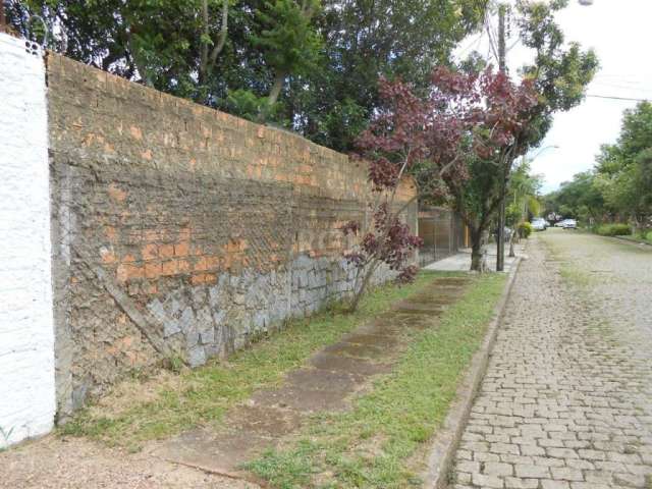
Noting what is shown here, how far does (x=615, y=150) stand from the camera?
4828 cm

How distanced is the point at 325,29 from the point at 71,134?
34.2ft

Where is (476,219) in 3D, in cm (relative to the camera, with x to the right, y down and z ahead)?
(446, -74, 1577)

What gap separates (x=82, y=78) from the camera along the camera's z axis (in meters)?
3.85

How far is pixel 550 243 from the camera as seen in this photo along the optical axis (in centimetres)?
3491

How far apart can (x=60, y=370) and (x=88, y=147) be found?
1602mm

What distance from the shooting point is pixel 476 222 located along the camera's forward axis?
15570 mm

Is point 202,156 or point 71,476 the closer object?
point 71,476

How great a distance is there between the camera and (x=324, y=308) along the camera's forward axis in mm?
8367

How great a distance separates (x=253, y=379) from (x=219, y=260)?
1299mm

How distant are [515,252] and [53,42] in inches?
944

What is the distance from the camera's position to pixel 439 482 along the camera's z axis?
3221mm

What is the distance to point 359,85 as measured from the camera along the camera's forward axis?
12.5 m

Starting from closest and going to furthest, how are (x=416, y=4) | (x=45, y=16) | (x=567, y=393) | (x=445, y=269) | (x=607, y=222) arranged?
(x=567, y=393), (x=45, y=16), (x=416, y=4), (x=445, y=269), (x=607, y=222)

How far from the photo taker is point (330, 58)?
12805mm

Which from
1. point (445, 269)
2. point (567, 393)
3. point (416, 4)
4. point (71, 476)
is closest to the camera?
point (71, 476)

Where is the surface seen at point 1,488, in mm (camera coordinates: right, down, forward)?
(-1759, 1323, 2877)

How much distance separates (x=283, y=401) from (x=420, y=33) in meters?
10.6

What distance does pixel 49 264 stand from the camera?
11.6ft

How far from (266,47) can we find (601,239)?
36.3 metres

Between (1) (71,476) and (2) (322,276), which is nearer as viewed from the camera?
(1) (71,476)

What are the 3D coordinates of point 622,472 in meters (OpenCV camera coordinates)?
(1.97, 1.51, 3.53)
